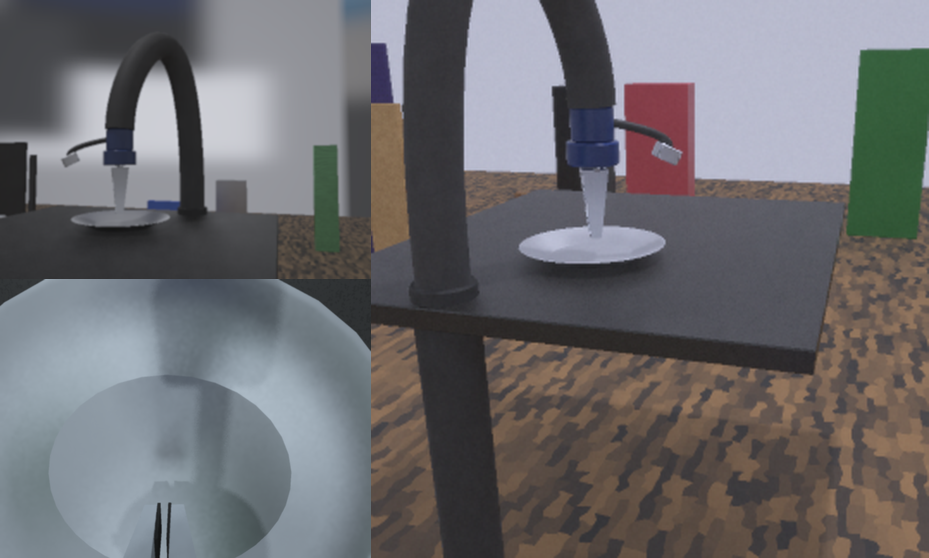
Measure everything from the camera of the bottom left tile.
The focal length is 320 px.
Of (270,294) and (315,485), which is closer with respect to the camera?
(270,294)

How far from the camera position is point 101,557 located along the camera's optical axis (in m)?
0.20

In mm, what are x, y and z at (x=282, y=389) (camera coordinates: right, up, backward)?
(45, 13, -147)

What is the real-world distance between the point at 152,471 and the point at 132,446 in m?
0.02

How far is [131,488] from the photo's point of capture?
0.586ft

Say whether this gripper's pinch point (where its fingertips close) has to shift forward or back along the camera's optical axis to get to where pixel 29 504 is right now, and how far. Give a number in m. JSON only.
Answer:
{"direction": "forward", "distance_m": 0.025}

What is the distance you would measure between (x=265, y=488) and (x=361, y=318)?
0.319 feet

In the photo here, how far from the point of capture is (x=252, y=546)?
198 mm

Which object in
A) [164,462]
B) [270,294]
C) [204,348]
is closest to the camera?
[270,294]

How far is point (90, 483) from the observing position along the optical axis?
17.7 cm

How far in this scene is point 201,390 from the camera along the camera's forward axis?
0.15 m

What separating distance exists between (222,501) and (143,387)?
0.08 metres

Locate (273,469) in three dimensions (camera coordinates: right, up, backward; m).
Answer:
(0.048, -0.028, -0.173)

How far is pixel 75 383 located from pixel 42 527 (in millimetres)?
94

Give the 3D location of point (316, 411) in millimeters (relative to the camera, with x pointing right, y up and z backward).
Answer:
(62, 4, -150)

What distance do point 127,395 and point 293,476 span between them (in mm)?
99

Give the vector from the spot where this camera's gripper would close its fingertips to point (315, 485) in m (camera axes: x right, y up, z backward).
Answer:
(0.080, 0.011, -0.020)

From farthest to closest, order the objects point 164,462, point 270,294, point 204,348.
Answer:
point 164,462, point 204,348, point 270,294

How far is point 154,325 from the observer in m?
0.13

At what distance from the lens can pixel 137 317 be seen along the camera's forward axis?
128 millimetres

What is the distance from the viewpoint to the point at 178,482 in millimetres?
177

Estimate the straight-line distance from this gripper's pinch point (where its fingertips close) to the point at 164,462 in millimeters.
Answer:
30

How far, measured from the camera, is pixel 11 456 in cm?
16.3

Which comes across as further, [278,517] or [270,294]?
[278,517]

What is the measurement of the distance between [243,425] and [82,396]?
8.1 cm
